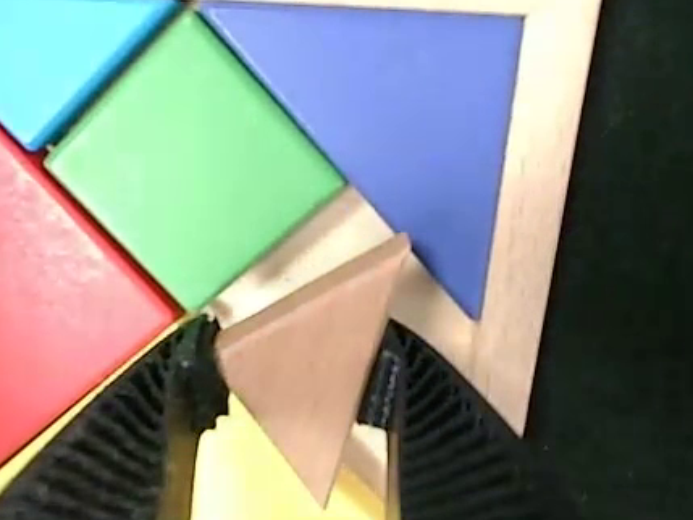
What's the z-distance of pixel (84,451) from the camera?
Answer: 9.6 centimeters.
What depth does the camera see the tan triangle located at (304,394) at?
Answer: 11.6 centimeters.
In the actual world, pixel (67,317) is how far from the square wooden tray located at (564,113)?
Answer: 9.1 centimeters.
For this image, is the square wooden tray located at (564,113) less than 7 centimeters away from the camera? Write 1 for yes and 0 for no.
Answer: 0
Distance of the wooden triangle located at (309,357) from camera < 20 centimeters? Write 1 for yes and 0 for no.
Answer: 1
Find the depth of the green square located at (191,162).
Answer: 11.7 centimeters.
